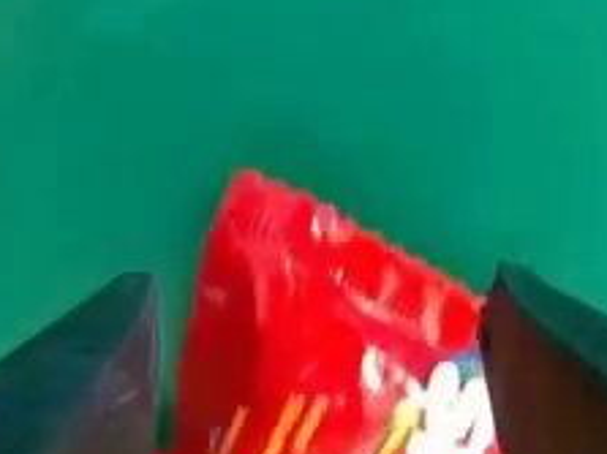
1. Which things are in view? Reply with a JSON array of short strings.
["red packet", "green surface", "two dark gripper fingers"]
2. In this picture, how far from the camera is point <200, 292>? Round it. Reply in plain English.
5 inches.
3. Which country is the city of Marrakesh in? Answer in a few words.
Morocco
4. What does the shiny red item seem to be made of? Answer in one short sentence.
It seems to be made of thin, glossy plastic film.
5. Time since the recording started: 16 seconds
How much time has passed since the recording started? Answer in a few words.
16 seconds
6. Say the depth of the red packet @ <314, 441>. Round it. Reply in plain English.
Roughly 5 inches from the viewpoint.
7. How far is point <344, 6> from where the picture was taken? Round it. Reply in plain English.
Approximately 5 inches.
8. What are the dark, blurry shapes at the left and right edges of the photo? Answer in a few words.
The gripper's fingers
